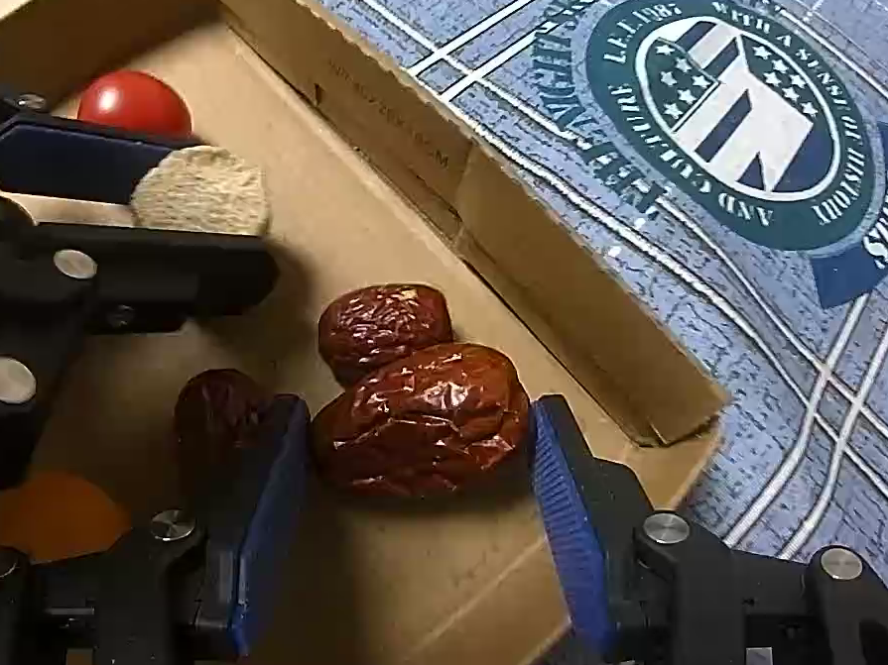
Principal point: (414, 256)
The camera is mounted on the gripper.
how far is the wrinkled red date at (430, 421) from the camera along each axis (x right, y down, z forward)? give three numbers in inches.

0.1, 1.2, 4.3

